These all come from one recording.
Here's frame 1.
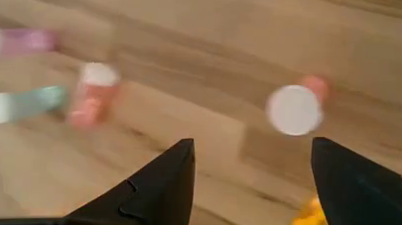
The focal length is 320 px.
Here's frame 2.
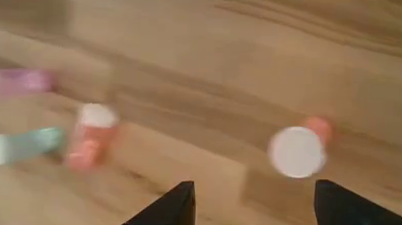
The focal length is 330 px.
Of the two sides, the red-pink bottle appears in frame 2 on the right.
